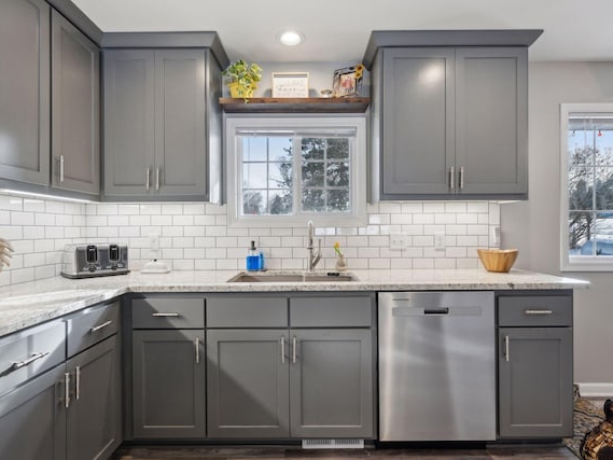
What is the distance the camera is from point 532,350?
6.75 feet

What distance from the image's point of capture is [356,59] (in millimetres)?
2724

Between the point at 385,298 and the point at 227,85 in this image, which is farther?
the point at 227,85

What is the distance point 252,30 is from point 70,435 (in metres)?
2.25

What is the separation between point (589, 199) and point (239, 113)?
262 cm

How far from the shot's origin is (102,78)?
2374 mm

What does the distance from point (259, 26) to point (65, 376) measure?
6.70 ft

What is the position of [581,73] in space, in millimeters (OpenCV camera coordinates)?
(1960, -1114, 2785)

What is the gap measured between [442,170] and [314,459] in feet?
5.83

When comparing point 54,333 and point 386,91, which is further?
point 386,91

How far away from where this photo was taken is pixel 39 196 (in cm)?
200

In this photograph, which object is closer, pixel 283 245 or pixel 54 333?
pixel 54 333

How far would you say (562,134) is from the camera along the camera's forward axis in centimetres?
275

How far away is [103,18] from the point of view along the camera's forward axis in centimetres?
219

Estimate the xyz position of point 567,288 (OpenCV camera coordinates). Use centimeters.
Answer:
(136, 30, 204)

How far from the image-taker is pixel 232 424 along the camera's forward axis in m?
2.04

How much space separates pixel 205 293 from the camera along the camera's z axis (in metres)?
2.04

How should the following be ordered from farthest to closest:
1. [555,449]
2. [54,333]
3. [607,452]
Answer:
[555,449]
[607,452]
[54,333]

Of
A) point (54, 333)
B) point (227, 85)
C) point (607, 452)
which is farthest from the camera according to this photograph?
point (227, 85)

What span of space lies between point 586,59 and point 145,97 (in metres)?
3.01

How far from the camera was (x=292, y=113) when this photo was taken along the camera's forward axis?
2.73 m

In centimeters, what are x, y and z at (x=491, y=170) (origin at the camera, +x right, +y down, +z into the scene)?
(113, -36, 238)

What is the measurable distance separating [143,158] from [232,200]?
0.64 metres
